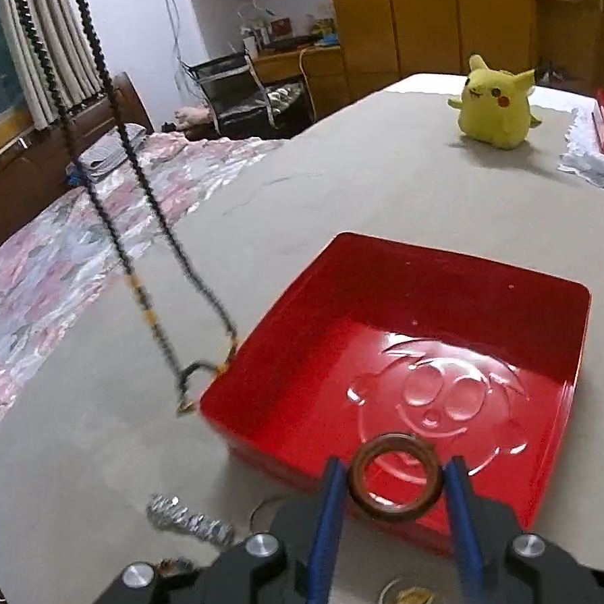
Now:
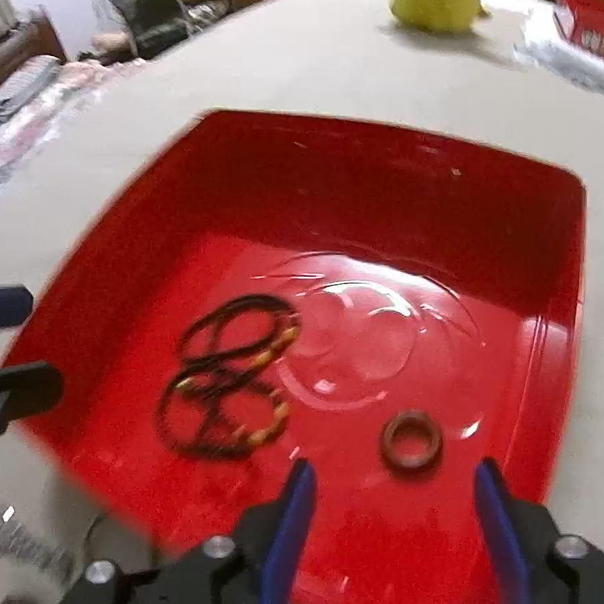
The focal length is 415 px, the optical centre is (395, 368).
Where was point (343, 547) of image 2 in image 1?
[437, 517]
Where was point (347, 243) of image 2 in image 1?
[440, 332]
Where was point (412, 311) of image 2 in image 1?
[483, 378]
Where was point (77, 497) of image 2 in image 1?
[245, 489]
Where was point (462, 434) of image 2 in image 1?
[512, 451]
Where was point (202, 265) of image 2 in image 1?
[340, 342]
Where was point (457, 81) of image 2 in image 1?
[514, 198]
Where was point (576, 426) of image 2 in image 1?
[586, 449]
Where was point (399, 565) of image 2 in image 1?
hidden
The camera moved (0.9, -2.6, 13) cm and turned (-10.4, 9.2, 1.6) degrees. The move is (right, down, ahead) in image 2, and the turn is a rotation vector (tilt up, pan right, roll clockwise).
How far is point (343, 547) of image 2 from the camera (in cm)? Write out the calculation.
Same point in image 1: (437, 517)
Lens distortion: too large to triangulate
Estimated depth: about 17.3 cm
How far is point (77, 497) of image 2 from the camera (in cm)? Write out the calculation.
Same point in image 1: (245, 489)
Lens distortion: too large to triangulate
Estimated depth: about 17.3 cm
